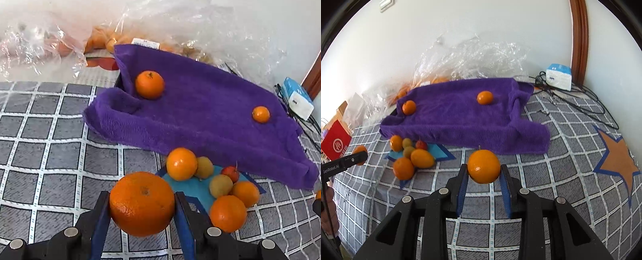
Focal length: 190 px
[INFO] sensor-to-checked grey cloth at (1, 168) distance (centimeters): 14
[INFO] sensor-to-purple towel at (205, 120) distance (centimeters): 28
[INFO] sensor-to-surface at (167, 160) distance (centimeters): 19
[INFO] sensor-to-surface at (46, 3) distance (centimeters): 32
